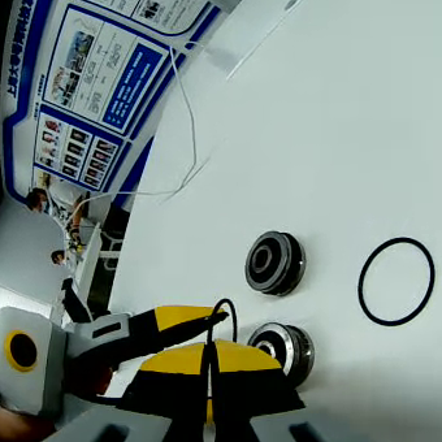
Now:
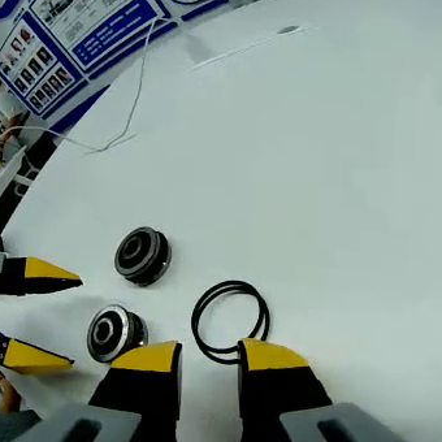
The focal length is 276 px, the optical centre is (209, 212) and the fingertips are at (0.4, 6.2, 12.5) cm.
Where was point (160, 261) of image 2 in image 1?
[297, 262]
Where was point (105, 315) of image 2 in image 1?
[260, 338]
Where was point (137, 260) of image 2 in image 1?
[272, 270]
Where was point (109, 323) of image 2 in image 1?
[268, 344]
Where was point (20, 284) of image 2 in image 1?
[154, 340]
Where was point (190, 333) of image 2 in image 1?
[365, 319]
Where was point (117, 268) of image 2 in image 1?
[253, 286]
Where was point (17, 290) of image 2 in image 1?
[153, 348]
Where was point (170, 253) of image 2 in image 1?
[303, 249]
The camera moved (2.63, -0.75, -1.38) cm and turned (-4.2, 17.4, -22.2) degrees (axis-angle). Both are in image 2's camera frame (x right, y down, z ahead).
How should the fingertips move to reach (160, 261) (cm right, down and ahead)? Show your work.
Match in image 1: (297, 262)
Lens distortion: too large to triangulate
Depth ~ 19.0 cm
Right of the camera = (x - centre x) * depth / focal length = (160 - 209) * 19.0 / 276 = -3.4 cm
Down from the camera = (y - centre y) * depth / focal length = (261 - 212) * 19.0 / 276 = 3.4 cm
From the fingertips = (right, down, depth) - fingertips = (-3.4, 3.4, 19.0) - (0.4, 6.2, 12.5) = (-3.8, -2.8, 6.5) cm
If I closed now, would that point be between the fingertips? no
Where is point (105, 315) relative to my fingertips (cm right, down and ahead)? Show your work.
Match in image 1: (260, 338)
Lens distortion: too large to triangulate
Depth ~ 16.7 cm
Right of the camera ~ -6.9 cm
Down from the camera ~ 6.9 cm
From the fingertips = (right, down, depth) - fingertips = (-6.9, 6.9, 16.7) - (0.4, 6.2, 12.5) = (-7.3, 0.7, 4.2) cm
If I closed now, would that point be between the fingertips? no
